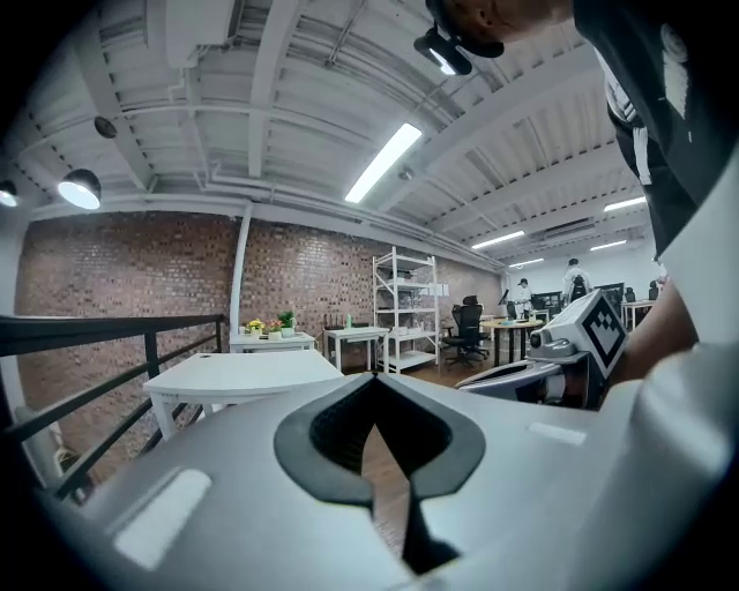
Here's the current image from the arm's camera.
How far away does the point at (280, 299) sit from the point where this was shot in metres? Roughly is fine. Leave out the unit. 1.8
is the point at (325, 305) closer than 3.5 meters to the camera yes
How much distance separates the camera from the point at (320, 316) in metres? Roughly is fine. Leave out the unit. 2.0
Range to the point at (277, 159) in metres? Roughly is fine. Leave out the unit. 1.4
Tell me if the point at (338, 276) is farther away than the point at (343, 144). yes
